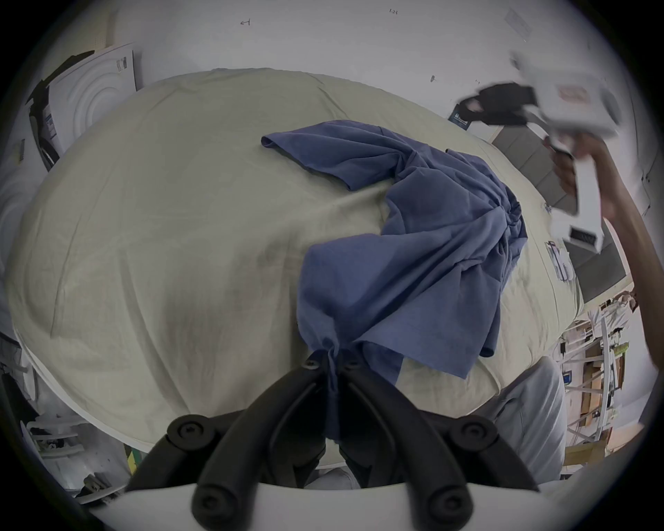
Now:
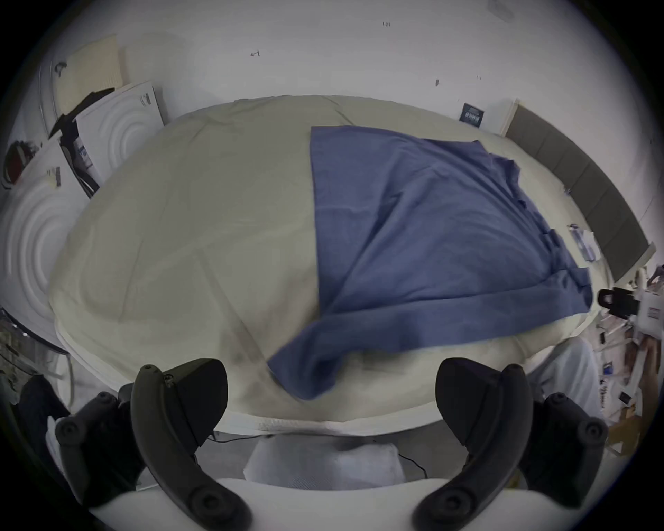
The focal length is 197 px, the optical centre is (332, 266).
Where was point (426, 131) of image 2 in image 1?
[417, 129]
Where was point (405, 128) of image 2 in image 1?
[395, 121]
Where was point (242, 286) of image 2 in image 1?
[181, 330]
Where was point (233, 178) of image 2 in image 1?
[182, 164]
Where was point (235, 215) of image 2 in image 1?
[175, 219]
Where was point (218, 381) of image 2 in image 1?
on the gripper
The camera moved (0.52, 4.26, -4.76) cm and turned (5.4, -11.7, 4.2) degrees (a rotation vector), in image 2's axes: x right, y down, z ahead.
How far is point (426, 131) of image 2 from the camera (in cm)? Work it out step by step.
In image 1: (417, 129)
Lens distortion: too large to triangulate
Depth ~ 39.7 cm
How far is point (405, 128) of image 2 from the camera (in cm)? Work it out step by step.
In image 1: (395, 121)
Lens distortion: too large to triangulate
Depth ~ 39.0 cm
